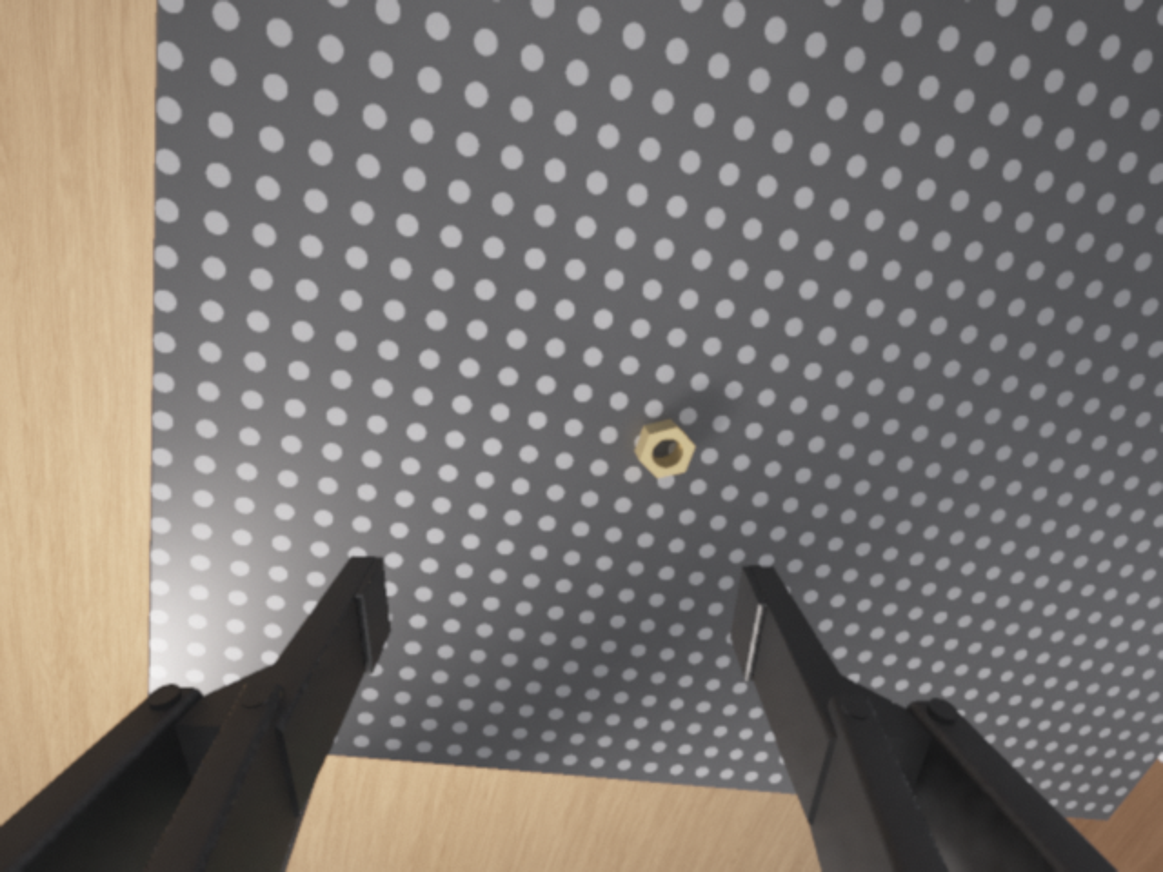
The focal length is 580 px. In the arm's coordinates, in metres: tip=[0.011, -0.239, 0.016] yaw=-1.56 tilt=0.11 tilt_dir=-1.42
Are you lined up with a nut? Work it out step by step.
Nut: pixel (673, 458)
Going straight down, the gripper lands at: (542, 451)
Gap right in the image ≈ 0.052 m
Gap up in the image ≈ -0.002 m
Image right, in the arm's axes = (cos(yaw), sin(yaw)) = (cos(-1.56), sin(-1.56)) = (0.011, -1.000)
Image up, in the arm's axes = (-sin(yaw), cos(yaw)) = (1.000, 0.011)
Move = gap right × image right + gap up × image up = 0.052 × (0.011, -1.000) + (-0.002) × (1.000, 0.011) = (-0.001, -0.052) m
Target = tip + move = (0.011, -0.239) + (-0.001, -0.052) = (0.010, -0.291) m
Distance to move = √((-0.001)² + (-0.052)²) = 0.052 m
Lined up (within 0.02 m)? 0.052 ≥ 0.02, so no
